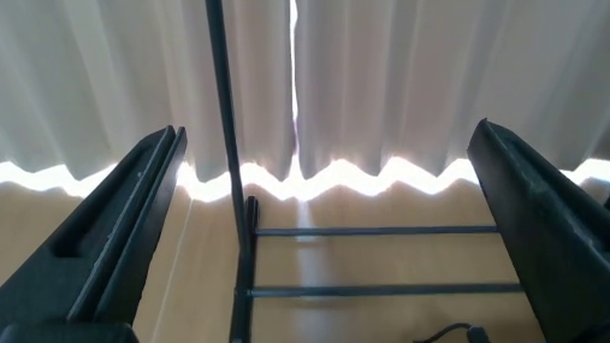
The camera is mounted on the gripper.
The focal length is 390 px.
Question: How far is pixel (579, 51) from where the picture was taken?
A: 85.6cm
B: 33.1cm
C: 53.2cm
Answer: A

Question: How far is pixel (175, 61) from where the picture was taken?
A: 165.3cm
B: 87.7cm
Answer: B

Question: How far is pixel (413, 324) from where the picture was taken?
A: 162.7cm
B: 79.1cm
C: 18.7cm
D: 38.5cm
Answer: B

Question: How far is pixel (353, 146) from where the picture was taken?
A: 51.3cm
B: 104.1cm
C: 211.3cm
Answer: B

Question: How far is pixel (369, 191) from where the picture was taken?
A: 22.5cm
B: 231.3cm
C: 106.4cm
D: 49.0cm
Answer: C

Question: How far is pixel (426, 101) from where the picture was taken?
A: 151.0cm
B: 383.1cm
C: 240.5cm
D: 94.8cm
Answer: D

